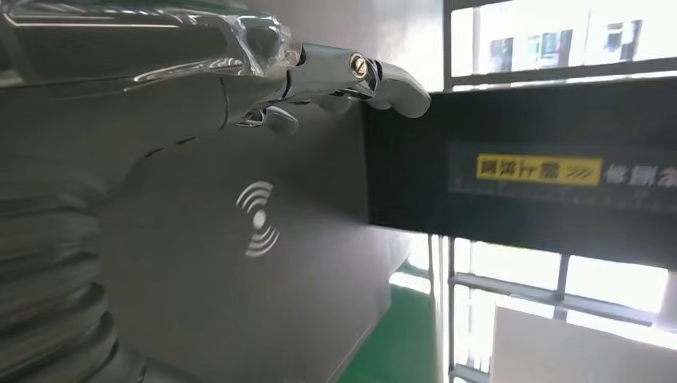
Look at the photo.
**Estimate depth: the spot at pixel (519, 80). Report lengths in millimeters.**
approximately 2195 millimeters

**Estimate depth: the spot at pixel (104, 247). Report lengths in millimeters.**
approximately 156 millimeters

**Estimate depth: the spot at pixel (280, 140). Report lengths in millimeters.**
approximately 271 millimeters

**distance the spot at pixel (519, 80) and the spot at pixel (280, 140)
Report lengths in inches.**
approximately 93.4 inches

